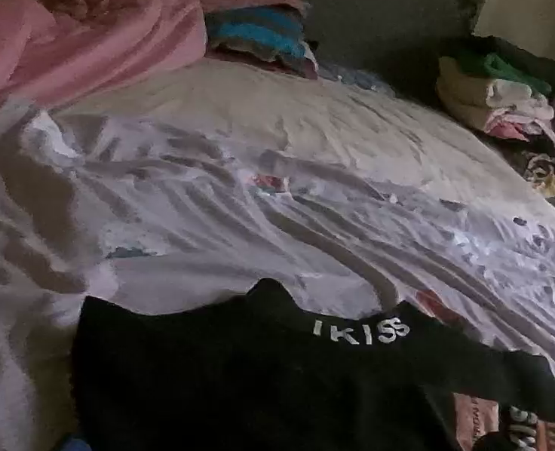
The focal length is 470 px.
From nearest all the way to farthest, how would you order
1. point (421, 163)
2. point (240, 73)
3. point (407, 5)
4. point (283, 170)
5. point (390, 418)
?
point (390, 418) < point (283, 170) < point (421, 163) < point (240, 73) < point (407, 5)

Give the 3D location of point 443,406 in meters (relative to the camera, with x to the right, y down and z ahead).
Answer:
(0.113, 0.118, 0.282)

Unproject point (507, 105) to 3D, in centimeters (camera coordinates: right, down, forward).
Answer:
(84.0, -48.0, 154.8)

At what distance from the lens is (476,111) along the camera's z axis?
164.4cm

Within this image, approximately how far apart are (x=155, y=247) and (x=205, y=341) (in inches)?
4.73

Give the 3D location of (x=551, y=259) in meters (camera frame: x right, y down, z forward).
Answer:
(0.442, 0.037, 0.660)

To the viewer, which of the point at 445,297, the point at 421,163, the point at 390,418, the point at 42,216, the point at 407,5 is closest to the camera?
the point at 390,418

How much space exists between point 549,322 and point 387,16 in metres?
1.728

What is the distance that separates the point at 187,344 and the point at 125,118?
1.515 ft

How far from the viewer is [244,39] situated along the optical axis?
149.9cm

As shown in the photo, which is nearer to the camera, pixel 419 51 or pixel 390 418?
pixel 390 418

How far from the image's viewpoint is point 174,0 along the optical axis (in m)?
1.268

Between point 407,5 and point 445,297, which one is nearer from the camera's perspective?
point 445,297

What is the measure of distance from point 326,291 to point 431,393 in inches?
5.25

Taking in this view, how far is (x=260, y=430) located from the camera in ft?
0.772

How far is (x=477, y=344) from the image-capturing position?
1.230 ft

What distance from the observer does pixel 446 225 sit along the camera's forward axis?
2.083 feet

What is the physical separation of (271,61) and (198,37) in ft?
1.193

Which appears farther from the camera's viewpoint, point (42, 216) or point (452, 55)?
point (452, 55)

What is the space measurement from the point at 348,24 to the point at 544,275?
156.9 centimetres

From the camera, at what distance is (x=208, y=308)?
31.4cm

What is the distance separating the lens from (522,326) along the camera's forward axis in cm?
44.6

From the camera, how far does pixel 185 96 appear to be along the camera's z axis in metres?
0.976
